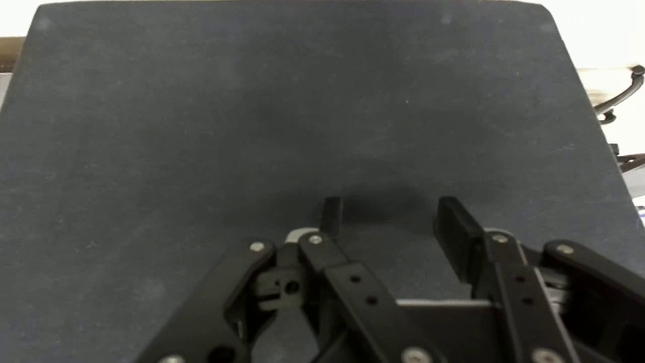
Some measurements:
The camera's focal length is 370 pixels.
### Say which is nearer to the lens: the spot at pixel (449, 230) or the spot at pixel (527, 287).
the spot at pixel (527, 287)

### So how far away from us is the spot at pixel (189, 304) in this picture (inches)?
about 4 in

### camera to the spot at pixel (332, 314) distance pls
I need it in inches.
about 4 in

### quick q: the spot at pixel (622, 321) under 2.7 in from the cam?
no

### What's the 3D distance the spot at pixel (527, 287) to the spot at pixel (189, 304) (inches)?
about 3 in

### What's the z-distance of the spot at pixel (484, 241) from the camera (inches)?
about 5 in

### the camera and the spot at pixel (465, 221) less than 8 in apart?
yes

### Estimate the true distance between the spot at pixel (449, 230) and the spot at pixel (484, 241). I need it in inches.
about 1 in

